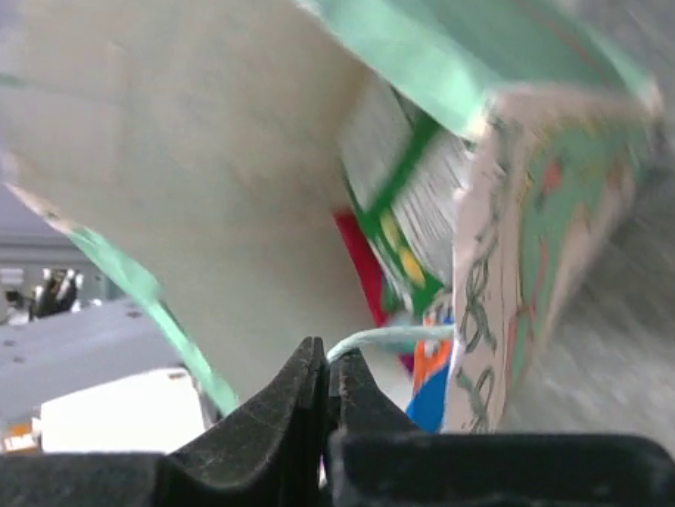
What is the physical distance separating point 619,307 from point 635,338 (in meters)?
0.020

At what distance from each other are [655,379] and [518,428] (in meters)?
0.109

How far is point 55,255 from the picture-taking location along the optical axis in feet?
2.428

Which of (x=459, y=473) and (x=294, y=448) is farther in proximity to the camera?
(x=294, y=448)

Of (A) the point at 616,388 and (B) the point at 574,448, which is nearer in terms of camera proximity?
(B) the point at 574,448

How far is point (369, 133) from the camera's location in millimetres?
337

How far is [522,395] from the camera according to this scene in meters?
0.391

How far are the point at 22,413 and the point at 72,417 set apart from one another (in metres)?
0.543

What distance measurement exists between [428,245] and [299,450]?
25.5 centimetres

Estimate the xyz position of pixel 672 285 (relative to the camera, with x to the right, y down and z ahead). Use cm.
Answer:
(18.1, 1.7, 30.5)

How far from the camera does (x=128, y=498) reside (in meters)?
0.031

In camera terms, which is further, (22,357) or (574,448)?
(22,357)

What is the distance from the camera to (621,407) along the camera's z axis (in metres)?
0.326

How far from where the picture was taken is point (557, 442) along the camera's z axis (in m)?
0.032

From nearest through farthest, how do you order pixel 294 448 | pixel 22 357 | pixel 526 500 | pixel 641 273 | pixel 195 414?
pixel 526 500, pixel 294 448, pixel 641 273, pixel 22 357, pixel 195 414

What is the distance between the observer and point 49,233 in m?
0.732

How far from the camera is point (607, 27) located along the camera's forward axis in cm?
34.8

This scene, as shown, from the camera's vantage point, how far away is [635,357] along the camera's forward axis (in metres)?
0.320

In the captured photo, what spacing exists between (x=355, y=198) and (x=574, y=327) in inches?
6.25

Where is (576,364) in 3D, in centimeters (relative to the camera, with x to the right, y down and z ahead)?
(14.9, 6.9, 35.4)

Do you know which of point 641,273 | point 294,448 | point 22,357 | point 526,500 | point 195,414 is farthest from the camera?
point 195,414

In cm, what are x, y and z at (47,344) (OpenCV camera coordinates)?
(-22.1, 6.9, 44.3)
